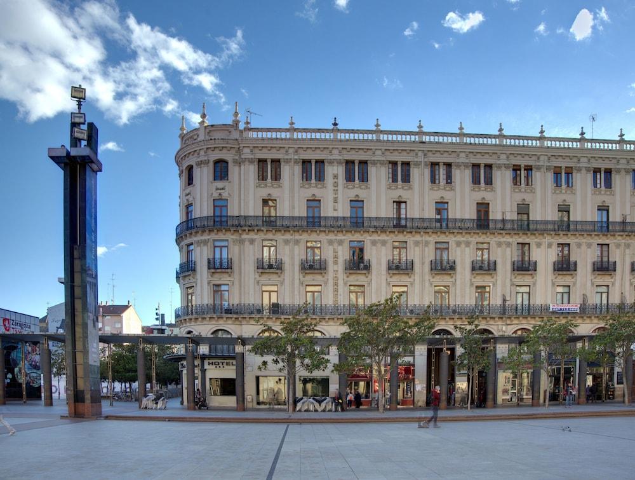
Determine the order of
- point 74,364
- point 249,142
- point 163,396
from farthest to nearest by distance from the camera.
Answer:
point 249,142 > point 163,396 > point 74,364

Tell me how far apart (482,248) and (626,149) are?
15.2 m

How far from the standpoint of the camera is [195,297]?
4291 centimetres

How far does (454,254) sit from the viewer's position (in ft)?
144

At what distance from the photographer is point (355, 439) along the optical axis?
853 inches

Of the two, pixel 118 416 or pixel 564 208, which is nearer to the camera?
pixel 118 416

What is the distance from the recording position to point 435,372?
4534 cm

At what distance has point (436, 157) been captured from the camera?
44.4 m

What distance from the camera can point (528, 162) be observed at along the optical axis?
148 feet

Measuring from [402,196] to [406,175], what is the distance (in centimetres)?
178

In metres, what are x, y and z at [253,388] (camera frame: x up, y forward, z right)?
(-11.53, 41.69, -4.95)

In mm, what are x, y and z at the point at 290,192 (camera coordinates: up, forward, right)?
(3793, 43375, -2178)

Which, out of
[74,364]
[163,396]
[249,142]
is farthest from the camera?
[249,142]

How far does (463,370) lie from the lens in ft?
133

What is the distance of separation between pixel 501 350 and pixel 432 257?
931 centimetres

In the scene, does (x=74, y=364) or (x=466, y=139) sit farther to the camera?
(x=466, y=139)

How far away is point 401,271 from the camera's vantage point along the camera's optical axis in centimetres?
4306

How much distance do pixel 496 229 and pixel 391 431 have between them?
2440cm

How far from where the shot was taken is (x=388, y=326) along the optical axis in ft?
114

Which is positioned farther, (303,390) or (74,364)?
(303,390)

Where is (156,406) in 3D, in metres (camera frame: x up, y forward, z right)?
(-11.12, 35.91, -10.76)

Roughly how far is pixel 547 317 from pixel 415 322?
476 inches

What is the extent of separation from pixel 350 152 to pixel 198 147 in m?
12.3
